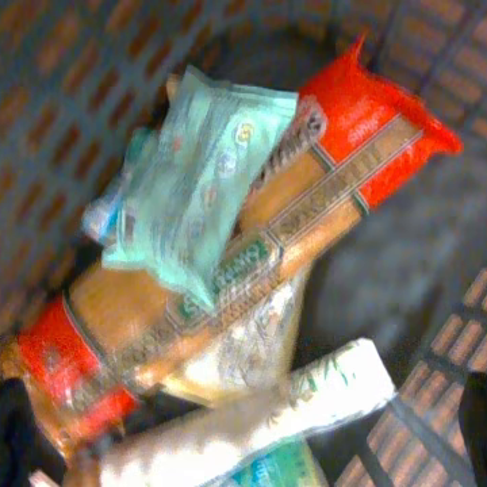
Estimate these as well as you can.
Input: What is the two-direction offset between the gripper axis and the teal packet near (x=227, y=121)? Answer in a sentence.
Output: The in-plane displacement from the gripper axis to the teal packet near (x=227, y=121) amounts to 10mm left and 29mm up.
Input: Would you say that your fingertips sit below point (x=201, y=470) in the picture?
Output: No.
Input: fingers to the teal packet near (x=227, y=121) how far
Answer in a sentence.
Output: The teal packet near (x=227, y=121) is located 165mm from the end effector's fingertips.
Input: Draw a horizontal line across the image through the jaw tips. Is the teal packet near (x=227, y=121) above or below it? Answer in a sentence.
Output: In the image, the teal packet near (x=227, y=121) is above the jaw tips.
